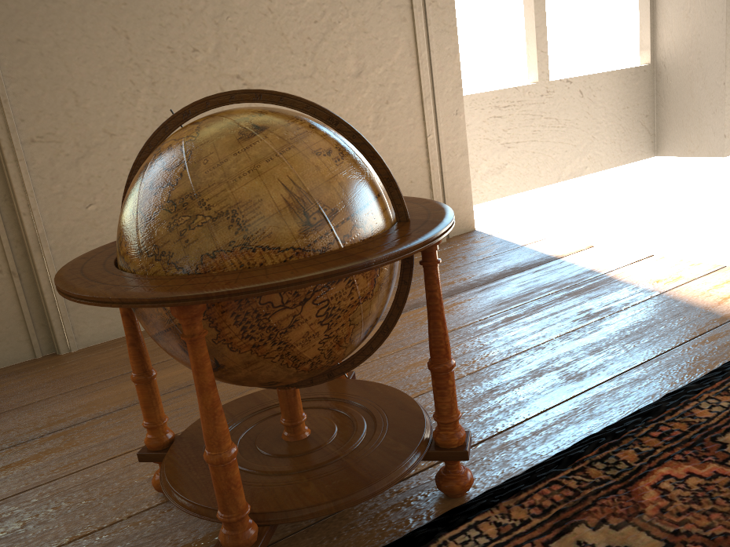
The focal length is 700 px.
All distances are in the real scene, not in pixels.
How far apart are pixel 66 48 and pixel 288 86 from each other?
149cm

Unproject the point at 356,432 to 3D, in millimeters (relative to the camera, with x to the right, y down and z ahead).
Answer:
(-31, 564, 2446)

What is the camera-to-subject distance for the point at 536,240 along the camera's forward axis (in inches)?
223

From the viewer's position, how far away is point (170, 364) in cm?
404

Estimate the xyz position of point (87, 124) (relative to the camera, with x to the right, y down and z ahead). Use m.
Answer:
(-1.73, -0.93, 4.37)

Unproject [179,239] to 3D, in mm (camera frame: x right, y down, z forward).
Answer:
(-502, -91, 1891)

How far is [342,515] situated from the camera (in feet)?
7.82

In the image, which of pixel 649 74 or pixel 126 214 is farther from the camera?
pixel 649 74

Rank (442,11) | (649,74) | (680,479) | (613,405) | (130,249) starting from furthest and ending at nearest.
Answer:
(649,74) → (442,11) → (613,405) → (680,479) → (130,249)

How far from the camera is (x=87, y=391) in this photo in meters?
3.82

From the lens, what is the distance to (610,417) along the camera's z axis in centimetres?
279

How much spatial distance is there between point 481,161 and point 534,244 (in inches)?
82.8

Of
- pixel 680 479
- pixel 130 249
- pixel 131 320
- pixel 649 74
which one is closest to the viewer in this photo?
pixel 130 249

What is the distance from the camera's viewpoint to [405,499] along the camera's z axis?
7.96ft

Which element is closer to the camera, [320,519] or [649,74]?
[320,519]

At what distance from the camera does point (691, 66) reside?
8.29 meters

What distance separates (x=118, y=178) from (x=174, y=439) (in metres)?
2.41

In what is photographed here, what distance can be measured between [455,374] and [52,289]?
8.71 ft

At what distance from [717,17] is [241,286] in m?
8.04

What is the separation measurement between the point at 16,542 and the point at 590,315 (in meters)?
2.99

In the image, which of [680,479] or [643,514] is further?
[680,479]

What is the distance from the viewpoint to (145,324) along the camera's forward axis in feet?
6.86

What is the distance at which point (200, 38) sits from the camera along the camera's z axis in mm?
4669
